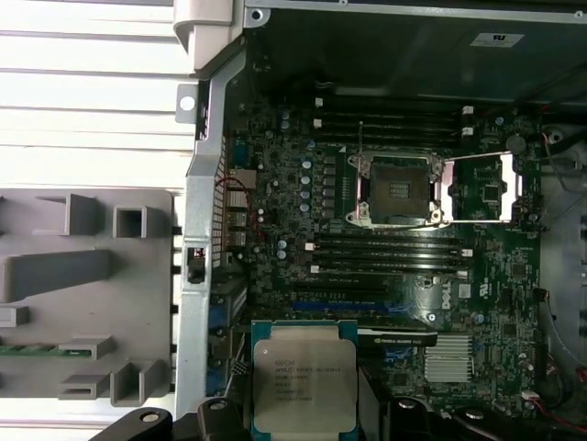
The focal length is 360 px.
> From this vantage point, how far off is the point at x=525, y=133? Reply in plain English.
That's 35.9 cm.
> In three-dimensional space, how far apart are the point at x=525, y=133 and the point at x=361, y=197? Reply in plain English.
roughly 17.8 cm
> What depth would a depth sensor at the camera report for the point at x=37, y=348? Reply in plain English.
About 34.8 cm.
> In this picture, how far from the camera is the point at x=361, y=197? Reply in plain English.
It's roughly 35.1 cm from the lens.
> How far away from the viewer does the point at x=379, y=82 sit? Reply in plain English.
32.6 cm.
